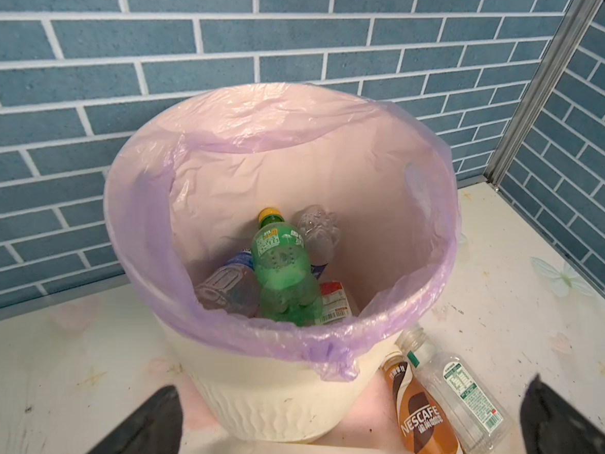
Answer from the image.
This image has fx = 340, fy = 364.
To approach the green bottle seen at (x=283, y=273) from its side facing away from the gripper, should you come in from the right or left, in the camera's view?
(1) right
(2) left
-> (2)
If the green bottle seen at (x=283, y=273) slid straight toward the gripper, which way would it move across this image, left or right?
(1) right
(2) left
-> (1)
